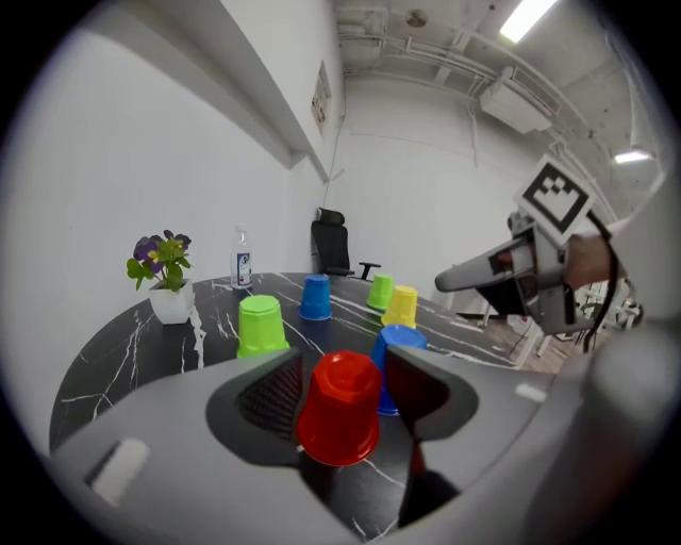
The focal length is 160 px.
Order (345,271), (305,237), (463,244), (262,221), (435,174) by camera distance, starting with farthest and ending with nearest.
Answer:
1. (463,244)
2. (435,174)
3. (305,237)
4. (345,271)
5. (262,221)

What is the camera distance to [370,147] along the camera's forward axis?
4.982ft

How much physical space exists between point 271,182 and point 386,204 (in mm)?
1237

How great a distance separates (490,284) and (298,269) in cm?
123.4

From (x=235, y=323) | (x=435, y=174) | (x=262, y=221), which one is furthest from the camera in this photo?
(x=435, y=174)

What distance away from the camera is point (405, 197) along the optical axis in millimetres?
1611

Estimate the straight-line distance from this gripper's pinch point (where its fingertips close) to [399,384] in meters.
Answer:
0.042

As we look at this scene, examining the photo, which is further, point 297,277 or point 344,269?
point 344,269

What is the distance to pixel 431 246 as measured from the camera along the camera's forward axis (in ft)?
5.571

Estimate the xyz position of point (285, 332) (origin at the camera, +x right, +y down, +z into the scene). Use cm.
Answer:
(-9.5, 10.4, 25.1)

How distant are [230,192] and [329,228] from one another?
1.057 meters

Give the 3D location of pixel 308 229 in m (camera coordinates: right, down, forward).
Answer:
(-0.292, -0.354, 1.320)

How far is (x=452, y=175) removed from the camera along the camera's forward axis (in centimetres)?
150.4

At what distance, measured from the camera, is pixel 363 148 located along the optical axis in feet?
5.008

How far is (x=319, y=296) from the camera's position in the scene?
306 millimetres

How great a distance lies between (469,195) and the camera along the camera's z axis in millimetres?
1533

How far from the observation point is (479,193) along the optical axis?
4.968 feet

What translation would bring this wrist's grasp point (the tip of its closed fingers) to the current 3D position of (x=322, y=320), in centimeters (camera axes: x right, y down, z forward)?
(-4.6, 4.5, 19.4)

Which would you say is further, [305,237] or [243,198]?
[305,237]

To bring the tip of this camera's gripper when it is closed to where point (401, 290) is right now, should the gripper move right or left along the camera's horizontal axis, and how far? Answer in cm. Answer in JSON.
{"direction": "right", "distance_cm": 10.7}

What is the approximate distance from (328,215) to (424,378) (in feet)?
5.196

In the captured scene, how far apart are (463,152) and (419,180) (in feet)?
2.575

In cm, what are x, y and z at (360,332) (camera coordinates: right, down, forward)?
(3.2, 11.2, 27.7)

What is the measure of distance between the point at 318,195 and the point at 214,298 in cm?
137.8

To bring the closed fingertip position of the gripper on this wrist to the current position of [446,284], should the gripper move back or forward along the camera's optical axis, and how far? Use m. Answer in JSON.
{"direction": "forward", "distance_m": 0.052}

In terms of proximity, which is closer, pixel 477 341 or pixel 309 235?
pixel 477 341

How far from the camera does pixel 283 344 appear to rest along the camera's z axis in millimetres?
193
